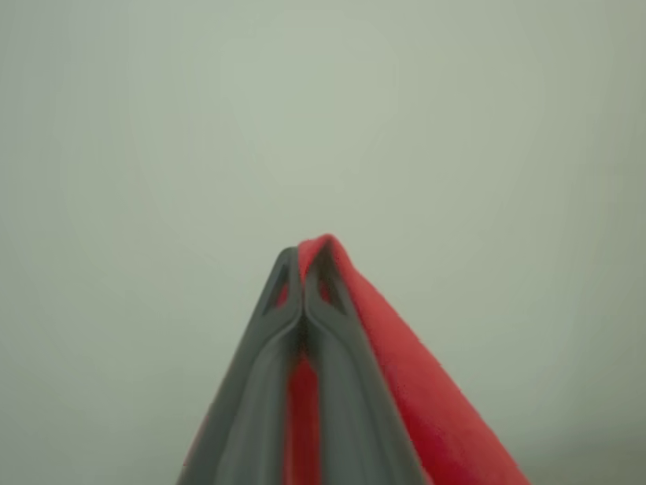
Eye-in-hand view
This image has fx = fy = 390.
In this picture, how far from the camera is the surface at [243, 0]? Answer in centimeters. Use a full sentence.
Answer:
Looking through the camera, the surface at [243, 0] is about 68.2 cm away.
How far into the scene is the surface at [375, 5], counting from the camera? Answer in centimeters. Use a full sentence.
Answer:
The surface at [375, 5] lies at roughly 72.1 cm from the camera.
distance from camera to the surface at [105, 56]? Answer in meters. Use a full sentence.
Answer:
The surface at [105, 56] is at a depth of 0.655 m.
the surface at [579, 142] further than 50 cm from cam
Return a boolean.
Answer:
True
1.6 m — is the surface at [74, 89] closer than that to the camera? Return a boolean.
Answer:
True
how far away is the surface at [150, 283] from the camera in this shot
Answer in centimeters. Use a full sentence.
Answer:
The surface at [150, 283] is at a depth of 69.3 cm.
